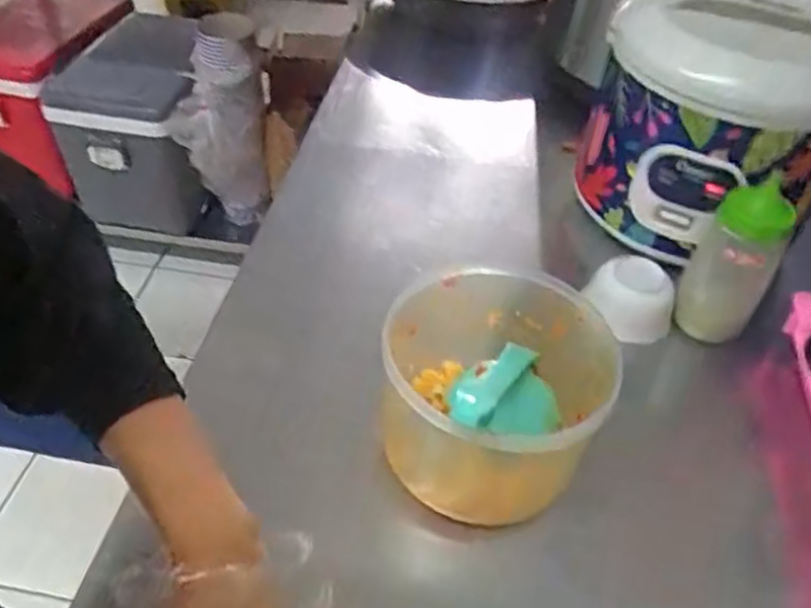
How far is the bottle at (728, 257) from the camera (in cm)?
63.0
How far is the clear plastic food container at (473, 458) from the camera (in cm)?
52.8
